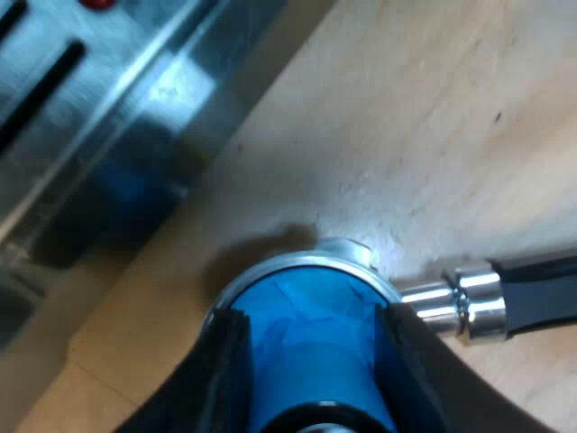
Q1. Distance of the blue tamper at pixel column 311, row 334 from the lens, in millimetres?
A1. 120mm from the camera.

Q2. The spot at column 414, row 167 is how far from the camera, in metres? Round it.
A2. The camera is 0.19m from the spot at column 414, row 167.

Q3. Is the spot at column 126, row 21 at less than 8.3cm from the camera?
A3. nope

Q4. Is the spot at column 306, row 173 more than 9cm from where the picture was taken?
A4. yep

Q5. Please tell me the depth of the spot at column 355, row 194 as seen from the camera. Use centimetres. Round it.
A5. Approximately 18cm.

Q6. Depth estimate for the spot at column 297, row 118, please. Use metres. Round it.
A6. Roughly 0.18m from the viewpoint.

